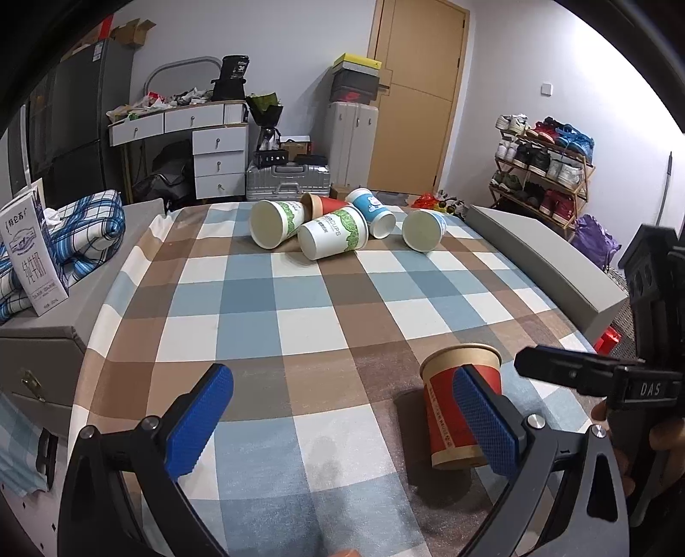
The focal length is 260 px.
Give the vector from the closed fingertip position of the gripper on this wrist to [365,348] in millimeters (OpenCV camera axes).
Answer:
(22, 17, 116)

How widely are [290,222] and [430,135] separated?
2.18m

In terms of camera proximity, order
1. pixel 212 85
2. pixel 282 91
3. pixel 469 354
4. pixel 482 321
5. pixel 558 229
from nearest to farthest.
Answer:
pixel 469 354 → pixel 482 321 → pixel 558 229 → pixel 212 85 → pixel 282 91

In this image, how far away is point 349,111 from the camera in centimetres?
129.9

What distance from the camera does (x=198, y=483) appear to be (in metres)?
0.12

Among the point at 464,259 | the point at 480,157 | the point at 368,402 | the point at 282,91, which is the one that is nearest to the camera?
the point at 368,402

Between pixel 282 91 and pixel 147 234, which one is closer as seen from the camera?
pixel 147 234

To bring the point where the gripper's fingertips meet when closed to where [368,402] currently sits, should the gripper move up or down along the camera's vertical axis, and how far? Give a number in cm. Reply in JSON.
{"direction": "down", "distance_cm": 5.3}

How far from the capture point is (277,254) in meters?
0.36

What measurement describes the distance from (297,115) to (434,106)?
1.17 m

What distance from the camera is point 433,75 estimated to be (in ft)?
5.06

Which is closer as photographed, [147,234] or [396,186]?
[147,234]

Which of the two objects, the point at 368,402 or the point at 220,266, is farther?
the point at 220,266

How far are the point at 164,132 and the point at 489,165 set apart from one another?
2.28m

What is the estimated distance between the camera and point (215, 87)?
1059 millimetres

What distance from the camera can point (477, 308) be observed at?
32.3cm

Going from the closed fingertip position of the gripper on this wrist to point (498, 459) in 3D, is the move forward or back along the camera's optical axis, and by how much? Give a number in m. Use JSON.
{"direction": "back", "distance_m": 0.070}

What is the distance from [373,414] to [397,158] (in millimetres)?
2246

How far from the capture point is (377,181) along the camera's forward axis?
2.11 m

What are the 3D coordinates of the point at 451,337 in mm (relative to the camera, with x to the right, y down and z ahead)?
(120, 49, 273)

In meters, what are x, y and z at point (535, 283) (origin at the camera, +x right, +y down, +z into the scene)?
(0.378, -0.020, 0.416)

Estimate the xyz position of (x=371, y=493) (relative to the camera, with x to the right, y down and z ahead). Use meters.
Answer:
(0.019, 0.134, 0.139)

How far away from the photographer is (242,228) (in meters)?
0.41

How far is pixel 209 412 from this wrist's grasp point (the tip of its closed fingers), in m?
0.07

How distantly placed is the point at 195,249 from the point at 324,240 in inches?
7.80

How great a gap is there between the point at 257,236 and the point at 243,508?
339mm

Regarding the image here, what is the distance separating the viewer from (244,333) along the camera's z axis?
23.9 cm
